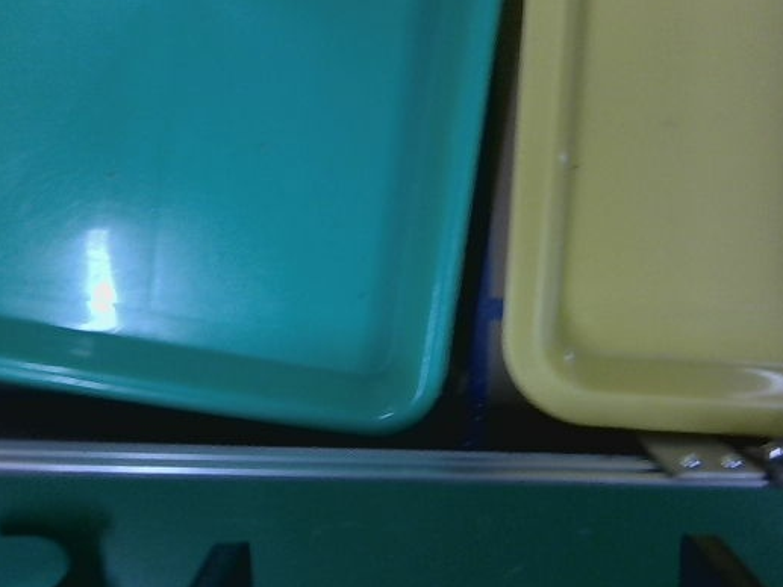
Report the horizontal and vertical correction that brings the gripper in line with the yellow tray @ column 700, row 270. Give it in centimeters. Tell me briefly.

Just 11.1 centimeters to the right and 5.5 centimeters up.

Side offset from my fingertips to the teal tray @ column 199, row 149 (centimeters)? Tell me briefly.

Probably 9.9 centimeters to the left.

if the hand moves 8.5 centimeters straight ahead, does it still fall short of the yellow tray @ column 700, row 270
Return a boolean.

True

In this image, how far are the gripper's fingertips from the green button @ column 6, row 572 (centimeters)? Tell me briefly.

Close to 16.5 centimeters.

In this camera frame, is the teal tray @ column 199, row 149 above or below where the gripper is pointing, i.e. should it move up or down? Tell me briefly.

Up, in the image.

